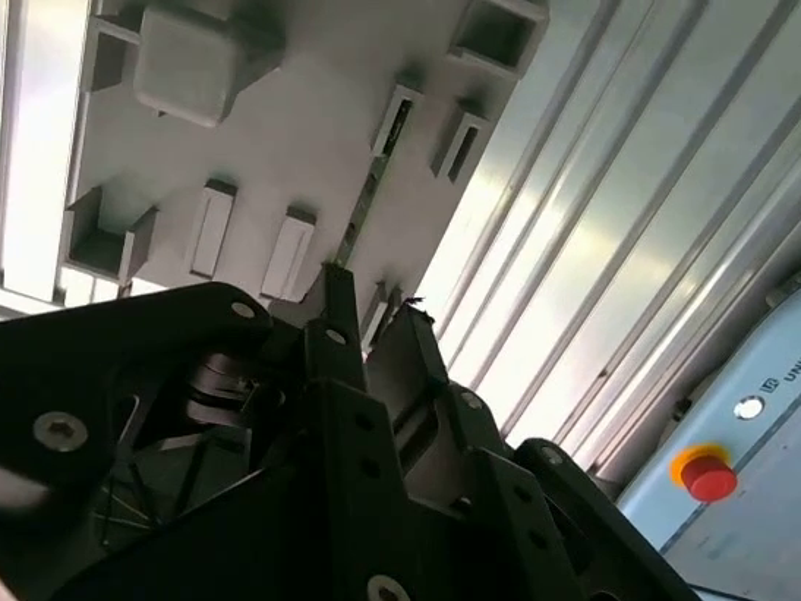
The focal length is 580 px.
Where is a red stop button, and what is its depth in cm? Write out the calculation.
Pixel: (708, 477)
Edges: (695, 458), (722, 498)
Span in the image = √((722 − 695)² + (498 − 458)²) = 48 px
Actual span ≈ 3.0 cm
Distance from the camera = focal length × actual span ÷ span in the image = 580 × 3.0 ÷ 48 = 36.2 cm
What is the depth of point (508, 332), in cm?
37.7
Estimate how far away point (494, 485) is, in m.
0.09
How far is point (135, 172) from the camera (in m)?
0.32
